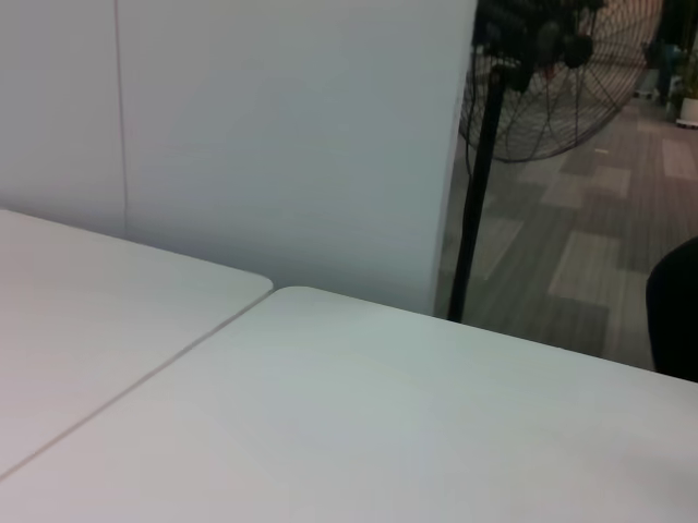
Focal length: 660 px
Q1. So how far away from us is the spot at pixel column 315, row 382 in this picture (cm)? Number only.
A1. 53.1

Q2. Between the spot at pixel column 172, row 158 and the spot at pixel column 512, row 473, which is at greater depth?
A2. spot at pixel column 172, row 158

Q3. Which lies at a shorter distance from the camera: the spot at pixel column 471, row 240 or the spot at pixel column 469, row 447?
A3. spot at pixel column 469, row 447

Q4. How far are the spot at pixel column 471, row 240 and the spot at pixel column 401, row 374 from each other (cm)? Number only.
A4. 109.9

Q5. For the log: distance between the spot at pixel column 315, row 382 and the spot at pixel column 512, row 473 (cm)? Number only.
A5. 16.5

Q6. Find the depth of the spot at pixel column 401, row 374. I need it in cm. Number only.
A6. 55.2

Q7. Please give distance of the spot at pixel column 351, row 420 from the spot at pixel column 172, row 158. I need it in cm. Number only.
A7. 42.0

